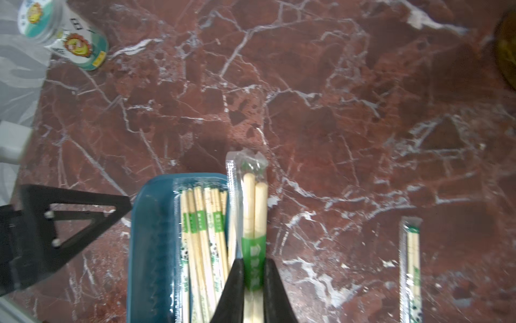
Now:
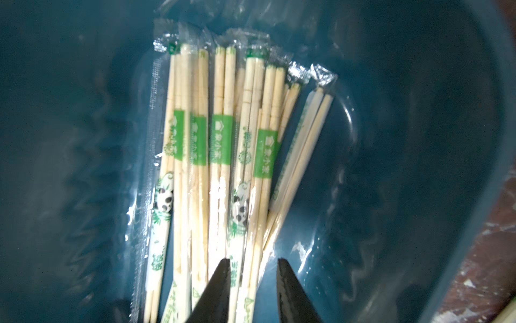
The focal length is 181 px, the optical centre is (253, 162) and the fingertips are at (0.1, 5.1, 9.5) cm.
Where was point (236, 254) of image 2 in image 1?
[216, 272]
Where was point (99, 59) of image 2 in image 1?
[156, 203]
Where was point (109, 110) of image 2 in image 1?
[161, 220]
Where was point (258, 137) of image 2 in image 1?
[213, 215]
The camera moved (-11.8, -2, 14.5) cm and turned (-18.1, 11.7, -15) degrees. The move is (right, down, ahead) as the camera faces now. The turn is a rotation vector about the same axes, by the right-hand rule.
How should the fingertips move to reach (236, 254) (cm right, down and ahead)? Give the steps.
Match in image 1: (216, 272)
Lens distortion: small
With the camera's turn undone = (216, 272) rotated by (18.1, -11.7, 15) degrees = (163, 193)
Disparity in x = 163 - 236 = -73 px
Pixels from centre = 163 - 253 = -90 px
Depth = (focal length * move right - pixels from centre * move ahead) / disparity = (181 * (-11.8) - (-90) * 14.5) / (-73) = (-2135.8 - (-1305)) / (-73) = -830.8 / (-73) = 11.4 cm
Right of the camera ≈ -1.1 cm
Down from the camera ≈ 5.5 cm
From the fingertips = (right, down, depth) - fingertips = (-1.1, 5.5, 11.4) - (0.1, 5.1, 9.5) = (-1.2, 0.4, 1.9) cm
Is that point where the fingertips would close? no
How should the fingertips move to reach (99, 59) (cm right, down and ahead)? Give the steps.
Match in image 1: (156, 203)
Lens distortion: small, but non-square pixels can throw off triangulation
Estimated depth ≈ 9.2 cm
Right of the camera ≈ -7.8 cm
Down from the camera ≈ -4.9 cm
From the fingertips = (right, down, depth) - fingertips = (-7.8, -4.9, 9.2) - (0.1, 5.1, 9.5) = (-7.9, -10.0, -0.3) cm
Is that point where the fingertips would close? no
